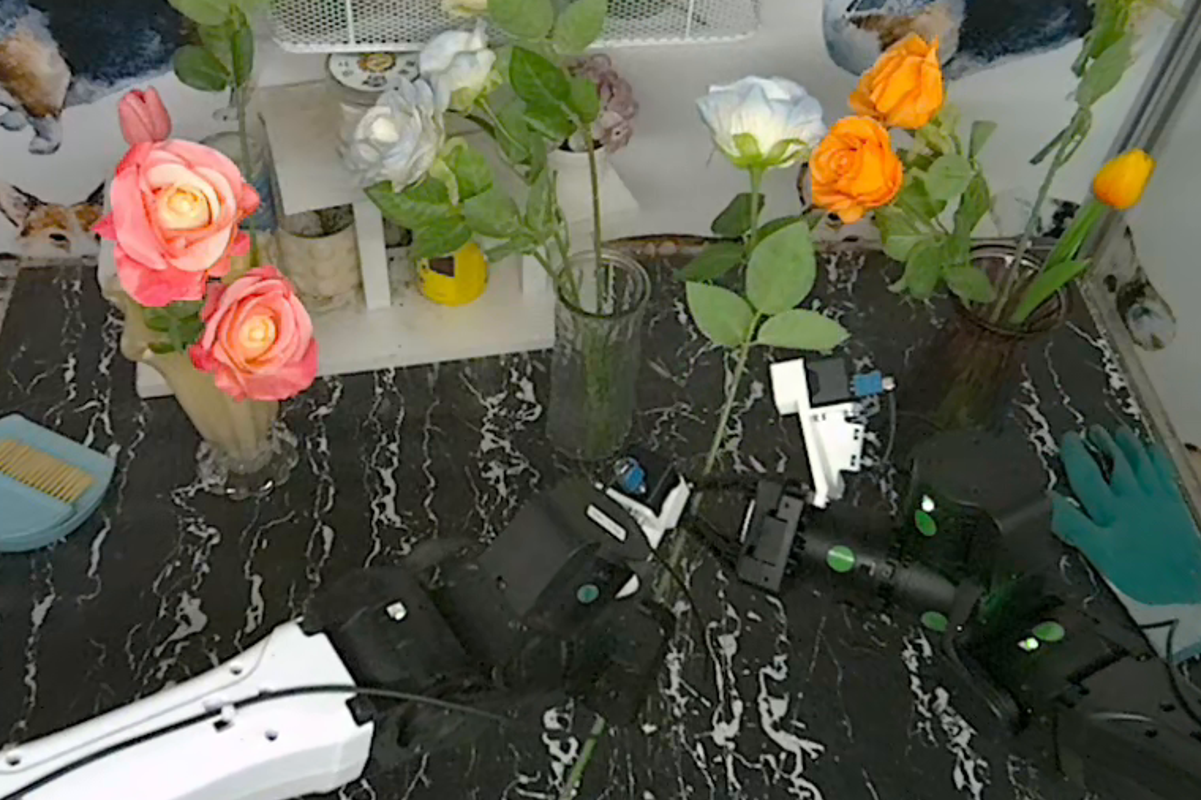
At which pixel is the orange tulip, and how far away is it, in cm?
(1124, 177), 85.7 cm
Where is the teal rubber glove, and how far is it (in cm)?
(1124, 481), 103.7 cm
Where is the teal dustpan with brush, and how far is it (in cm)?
(11, 484), 104.6 cm
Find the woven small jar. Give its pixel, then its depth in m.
(320, 249), 1.136 m
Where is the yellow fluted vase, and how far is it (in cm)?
(244, 454), 104.0 cm
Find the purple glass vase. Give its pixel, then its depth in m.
(985, 337), 0.918 m
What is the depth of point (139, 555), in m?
1.018
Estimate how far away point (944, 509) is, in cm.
61.8
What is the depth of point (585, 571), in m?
0.562
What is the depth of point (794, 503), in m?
0.683
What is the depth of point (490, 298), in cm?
118.5
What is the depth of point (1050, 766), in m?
0.603
